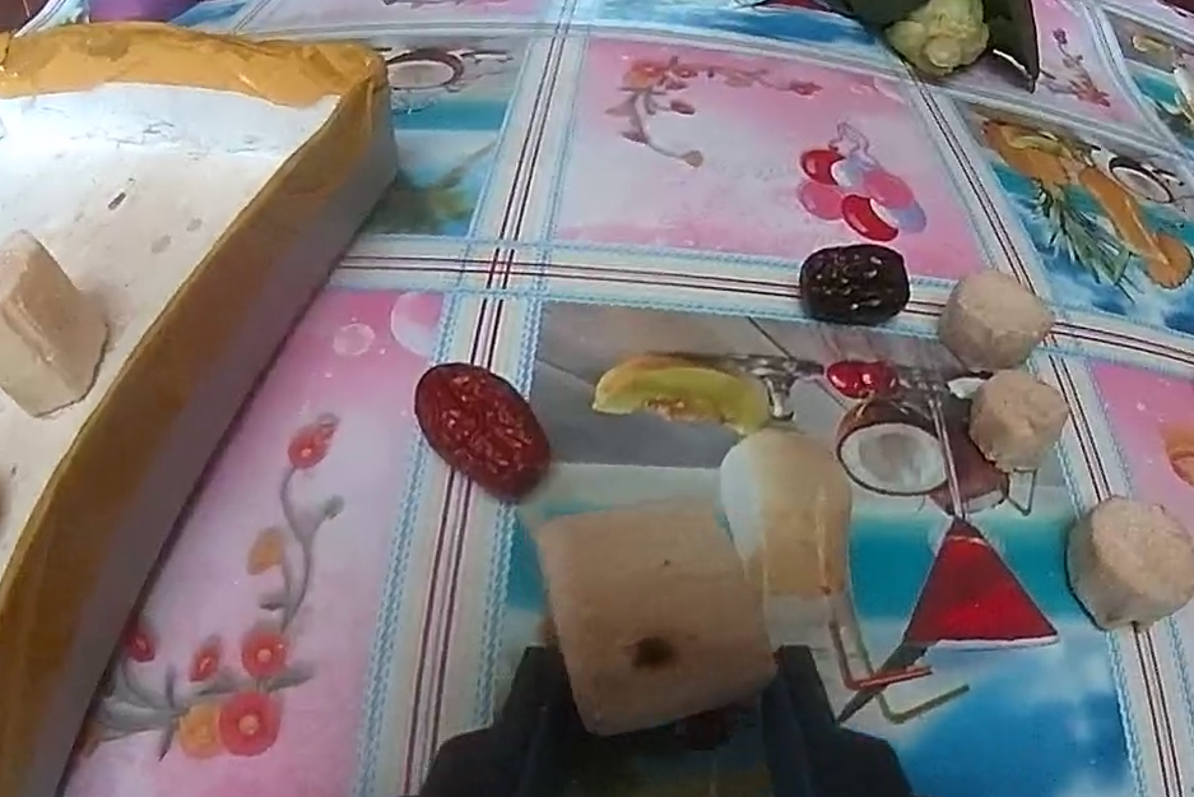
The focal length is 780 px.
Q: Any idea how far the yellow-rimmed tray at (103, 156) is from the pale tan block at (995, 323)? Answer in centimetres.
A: 26.7 centimetres
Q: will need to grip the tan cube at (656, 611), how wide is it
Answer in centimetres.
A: 2.8 centimetres
